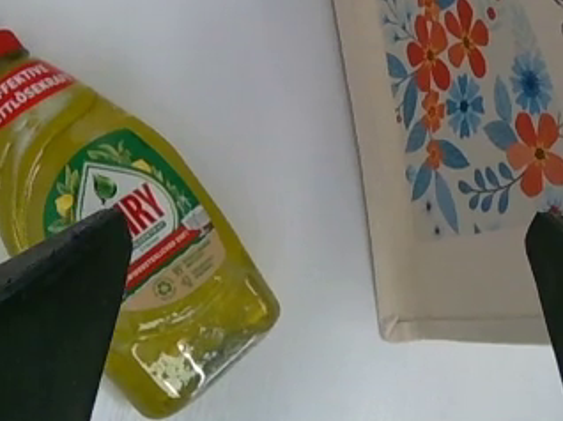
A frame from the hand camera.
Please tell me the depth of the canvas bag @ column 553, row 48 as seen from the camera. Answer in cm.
Close to 28.5cm.

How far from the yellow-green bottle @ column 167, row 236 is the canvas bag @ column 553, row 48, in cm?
~19.2cm

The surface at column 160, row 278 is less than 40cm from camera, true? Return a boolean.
true

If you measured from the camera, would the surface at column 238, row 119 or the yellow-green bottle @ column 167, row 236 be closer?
Pretty sure it's the yellow-green bottle @ column 167, row 236.

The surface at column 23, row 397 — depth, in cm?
I'd estimate 10.5cm.

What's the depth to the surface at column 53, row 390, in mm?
That's 116mm.

